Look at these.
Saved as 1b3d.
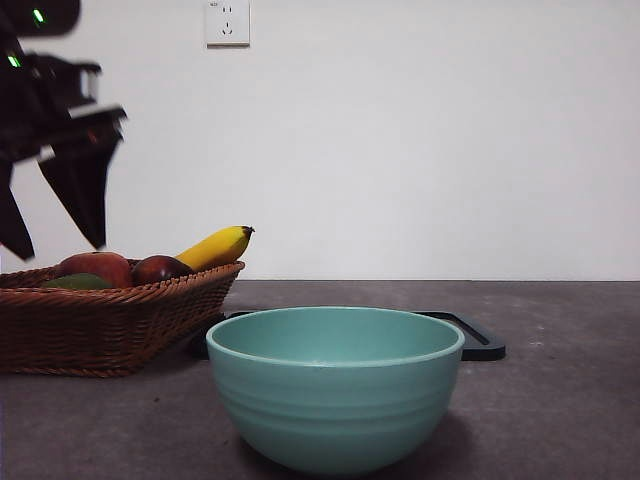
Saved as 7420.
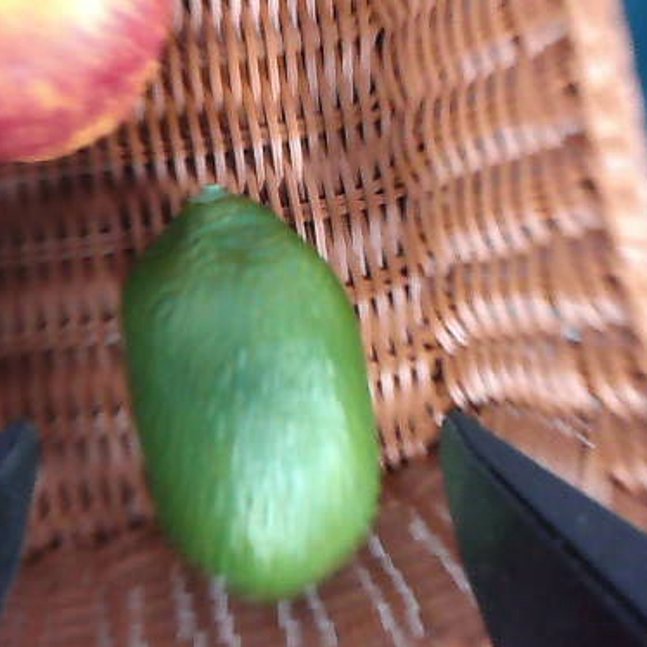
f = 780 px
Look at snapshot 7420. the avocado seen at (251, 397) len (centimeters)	8.7
